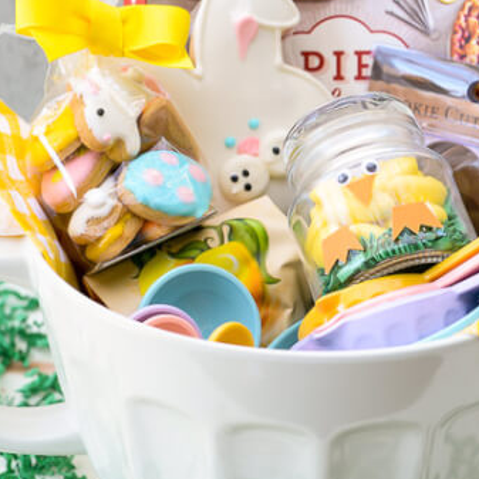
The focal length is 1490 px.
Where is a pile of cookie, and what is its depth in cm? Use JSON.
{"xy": [114, 164], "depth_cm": 82.9}
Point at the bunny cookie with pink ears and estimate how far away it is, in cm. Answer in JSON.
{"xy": [243, 87], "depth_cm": 90.4}
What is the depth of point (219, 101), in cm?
90.3
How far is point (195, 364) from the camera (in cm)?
65.4
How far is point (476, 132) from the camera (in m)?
0.864
